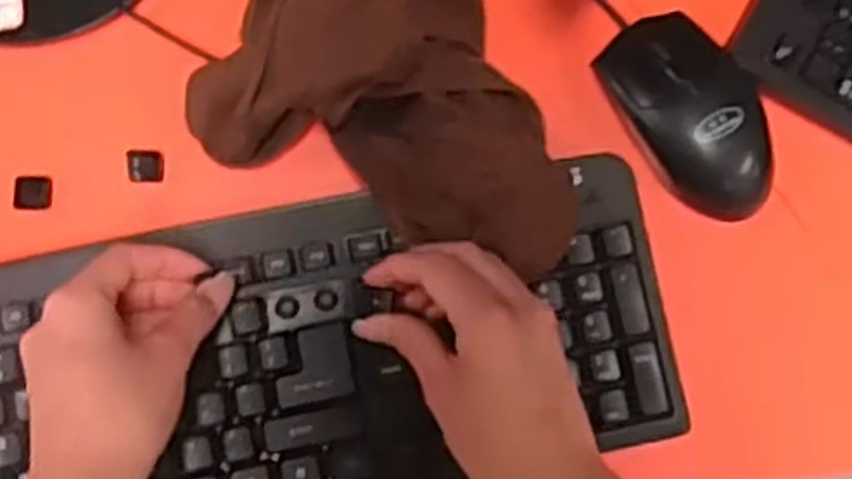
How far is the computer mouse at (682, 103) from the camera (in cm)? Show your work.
Endpoints: (636, 21), (759, 209)
Real span ≈ 11.1 cm
Span in the image = √((759 − 636)² + (209 − 21)²) = 225 px
Focal length ≈ 1030 px
Depth = focal length × real span ÷ span in the image = 1030 × 11.1 ÷ 225 = 50.8 cm
